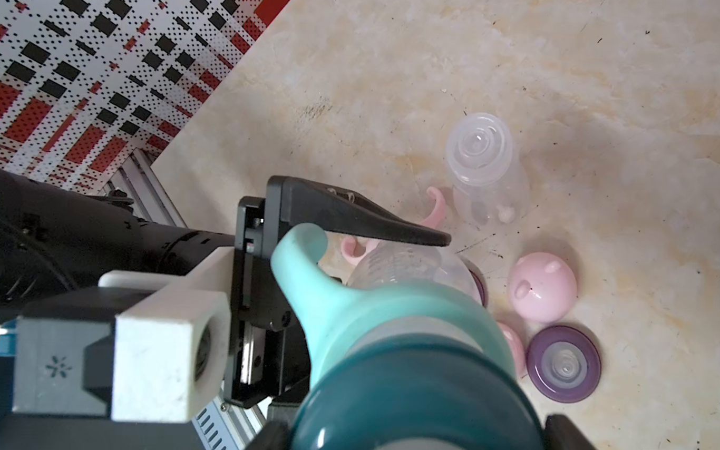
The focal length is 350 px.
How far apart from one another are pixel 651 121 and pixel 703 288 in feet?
0.55

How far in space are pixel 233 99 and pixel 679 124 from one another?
61.2 centimetres

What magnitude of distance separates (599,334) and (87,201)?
400 millimetres

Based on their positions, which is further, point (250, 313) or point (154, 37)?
point (154, 37)

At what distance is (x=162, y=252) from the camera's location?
220 mm

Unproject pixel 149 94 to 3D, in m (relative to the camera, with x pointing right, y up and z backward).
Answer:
(-0.327, 0.190, -0.634)

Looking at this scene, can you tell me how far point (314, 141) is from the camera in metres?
0.53

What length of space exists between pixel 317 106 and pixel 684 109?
45.2 centimetres

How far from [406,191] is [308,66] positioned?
25.9 cm

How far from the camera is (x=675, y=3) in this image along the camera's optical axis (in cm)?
35.9

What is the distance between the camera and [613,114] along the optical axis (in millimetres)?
360

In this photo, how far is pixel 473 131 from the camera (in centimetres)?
27.7

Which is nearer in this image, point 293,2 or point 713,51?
point 713,51

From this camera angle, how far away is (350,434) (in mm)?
74

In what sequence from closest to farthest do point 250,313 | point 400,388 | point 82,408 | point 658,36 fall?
point 400,388 → point 82,408 → point 250,313 → point 658,36

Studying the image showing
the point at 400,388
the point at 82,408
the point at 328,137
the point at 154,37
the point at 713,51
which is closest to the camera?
the point at 400,388

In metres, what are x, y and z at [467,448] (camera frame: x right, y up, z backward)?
(0.023, -0.044, -0.069)

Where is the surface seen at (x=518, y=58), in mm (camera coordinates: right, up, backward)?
(197, 192, -425)

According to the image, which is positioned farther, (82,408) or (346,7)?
(346,7)

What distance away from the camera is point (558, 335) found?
315 mm

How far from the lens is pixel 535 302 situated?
309 millimetres

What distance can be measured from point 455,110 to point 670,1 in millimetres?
259

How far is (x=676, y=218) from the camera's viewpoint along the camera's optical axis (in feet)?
1.02
